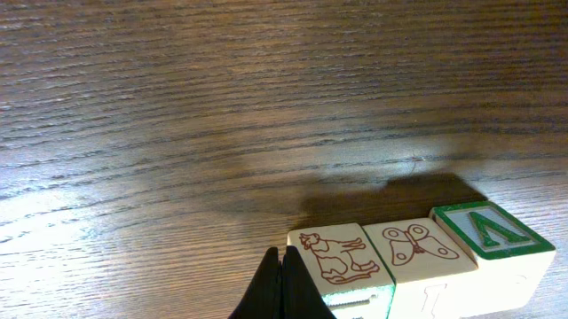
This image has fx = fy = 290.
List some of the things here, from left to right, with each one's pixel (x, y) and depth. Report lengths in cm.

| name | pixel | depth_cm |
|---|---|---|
| white wooden block | [348, 273] | 9.4 |
| white wooden block | [429, 272] | 9.5 |
| white wooden block | [511, 260] | 9.7 |

